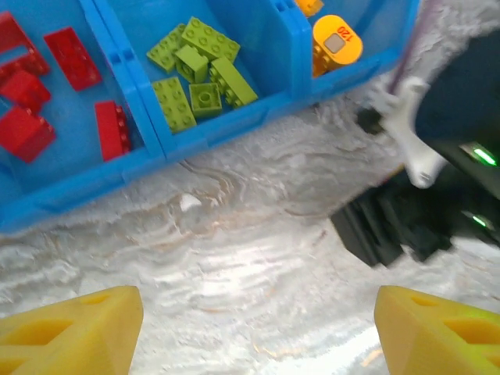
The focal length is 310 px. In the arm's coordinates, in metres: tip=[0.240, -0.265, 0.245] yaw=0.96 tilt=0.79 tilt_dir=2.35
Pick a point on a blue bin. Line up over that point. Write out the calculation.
Blue bin: pixel (78, 183)
Where the gripper would land: (216, 295)
Error right in the picture ≈ -0.125 m
Error up in the picture ≈ 0.090 m
Picture right, in the arm's axes = (cos(yaw), sin(yaw)) = (cos(0.96), sin(0.96)) = (0.574, 0.819)
Picture up, in the arm's axes = (-sin(yaw), cos(yaw)) = (-0.819, 0.574)
Move = error right × picture right + error up × picture up = -0.125 × (0.574, 0.819) + 0.090 × (-0.819, 0.574) = (-0.145, -0.051) m
New position = tip + move = (0.240, -0.265) + (-0.145, -0.051) = (0.095, -0.316) m
Length of the move = √((-0.145)² + (-0.051)²) = 0.154 m
Lined up before the move (within 0.02 m)? 0.154 ≥ 0.02, so no
